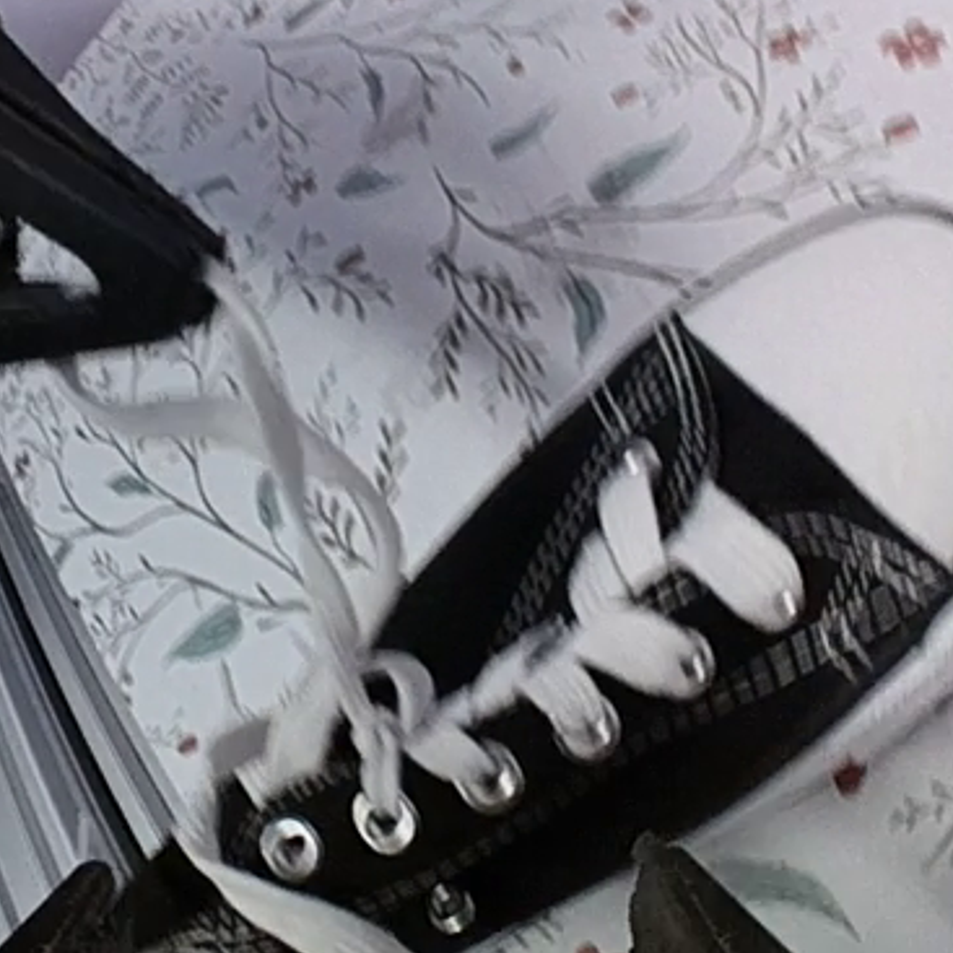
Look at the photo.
Operator: Of two statements, 'the shoe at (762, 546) is left of the centre' and 'the shoe is right of the centre', which is false, the second or the first?
Robot: the first
Operator: If the shoe switched sides relative to the gripper, would it end up on the camera's left?
Robot: yes
